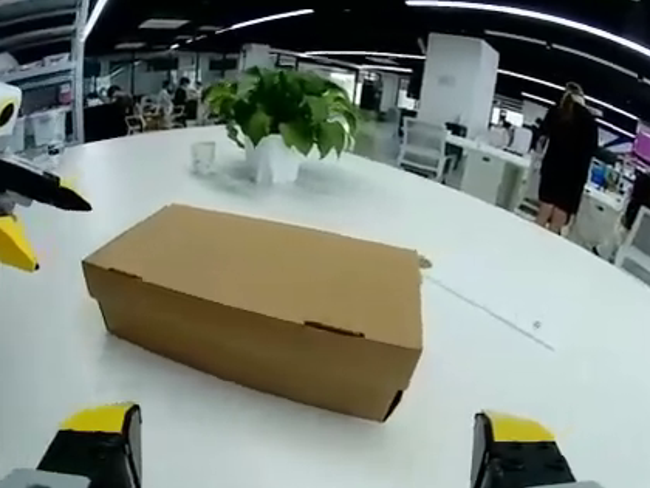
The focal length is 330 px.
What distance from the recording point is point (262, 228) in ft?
1.115

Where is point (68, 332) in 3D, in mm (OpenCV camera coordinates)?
(-276, 93, 265)

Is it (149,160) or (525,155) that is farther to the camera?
(525,155)

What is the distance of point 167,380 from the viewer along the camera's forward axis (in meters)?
0.248

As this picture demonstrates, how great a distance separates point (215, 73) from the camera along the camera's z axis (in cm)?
594.2

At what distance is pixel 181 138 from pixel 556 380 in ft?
5.080

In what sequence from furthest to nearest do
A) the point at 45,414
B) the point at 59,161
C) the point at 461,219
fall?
the point at 59,161 > the point at 461,219 > the point at 45,414

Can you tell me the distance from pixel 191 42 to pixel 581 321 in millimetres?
7326

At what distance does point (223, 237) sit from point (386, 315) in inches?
6.85

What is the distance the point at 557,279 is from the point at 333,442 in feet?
1.856

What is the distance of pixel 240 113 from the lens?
2.281 ft

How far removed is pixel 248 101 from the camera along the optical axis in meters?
0.676

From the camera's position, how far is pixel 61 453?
0.054m

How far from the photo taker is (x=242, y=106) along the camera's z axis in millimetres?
683

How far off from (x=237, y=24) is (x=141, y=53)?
2031 mm

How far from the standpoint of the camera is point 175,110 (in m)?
4.934

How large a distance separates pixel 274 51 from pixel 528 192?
18.639 feet

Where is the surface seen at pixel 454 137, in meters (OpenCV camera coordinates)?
(1.382, -1.142, 3.171)

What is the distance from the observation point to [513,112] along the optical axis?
5.593m

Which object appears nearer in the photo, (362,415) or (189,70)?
(362,415)

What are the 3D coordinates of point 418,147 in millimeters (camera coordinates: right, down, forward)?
(972, -992, 3188)

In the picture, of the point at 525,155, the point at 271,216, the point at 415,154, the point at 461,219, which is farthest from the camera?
the point at 525,155

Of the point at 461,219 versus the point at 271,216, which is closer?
the point at 271,216
